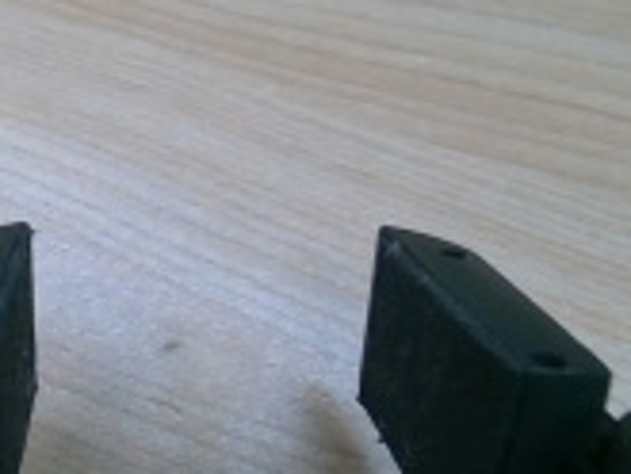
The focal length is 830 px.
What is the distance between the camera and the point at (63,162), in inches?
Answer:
5.2 inches
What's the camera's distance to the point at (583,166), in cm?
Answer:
14.9 centimetres
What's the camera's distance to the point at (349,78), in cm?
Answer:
15.2 centimetres
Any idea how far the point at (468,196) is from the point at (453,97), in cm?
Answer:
2.1 centimetres
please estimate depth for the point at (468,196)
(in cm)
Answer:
14.2 centimetres
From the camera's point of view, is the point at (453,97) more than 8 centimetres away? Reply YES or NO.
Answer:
YES
